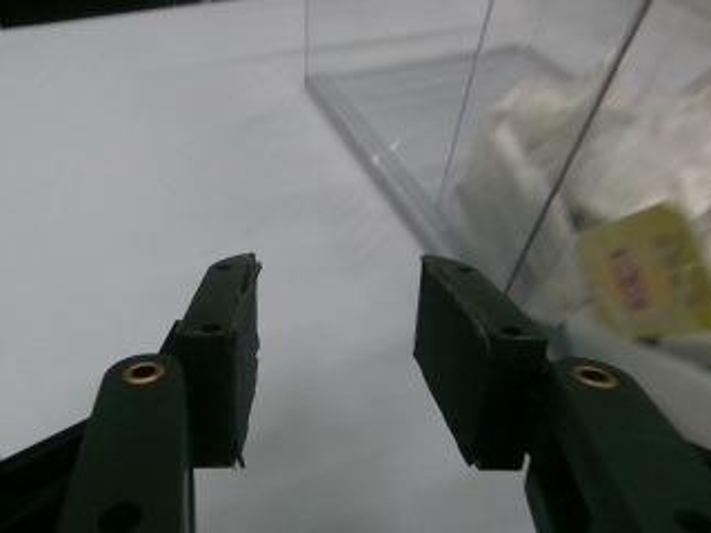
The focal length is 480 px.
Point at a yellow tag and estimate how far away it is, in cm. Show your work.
Location: (656, 296)
Opposite edges: (628, 215), (669, 333)
Size in the image = √((669 − 628)² + (333 − 215)²) = 125 px
True size ≈ 2.8 cm
Distance from the camera = focal length × true size ÷ size in the image = 480 × 2.8 ÷ 125 = 10.8 cm
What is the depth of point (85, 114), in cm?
26.5
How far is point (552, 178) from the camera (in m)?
0.134
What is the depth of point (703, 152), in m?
0.118
